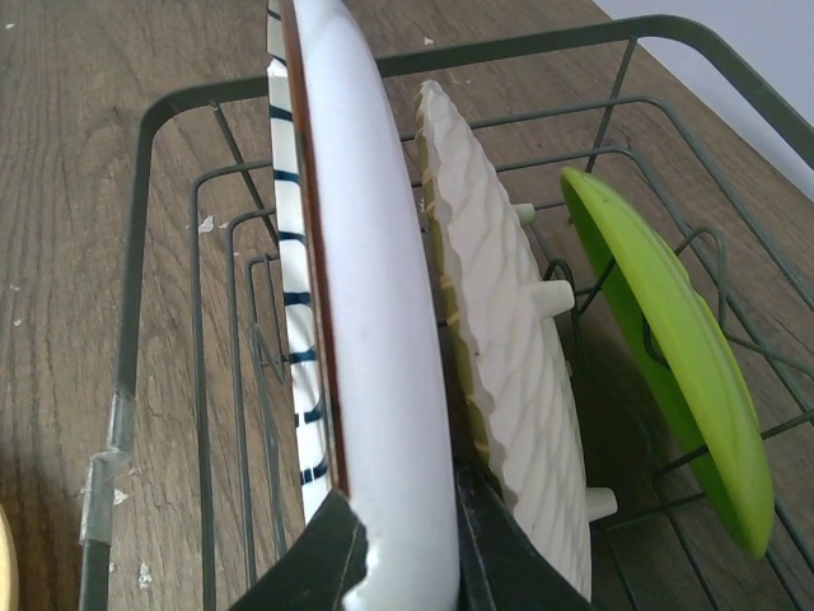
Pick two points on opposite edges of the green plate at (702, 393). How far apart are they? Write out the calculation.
Real size ≈ 11.6 cm
Edges: (594, 177), (770, 530)
Apparent size = sqrt((770 - 594)^2 + (530 - 177)^2) = 394 px
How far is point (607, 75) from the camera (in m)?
0.391
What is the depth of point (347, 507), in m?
0.066
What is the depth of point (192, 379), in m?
0.260
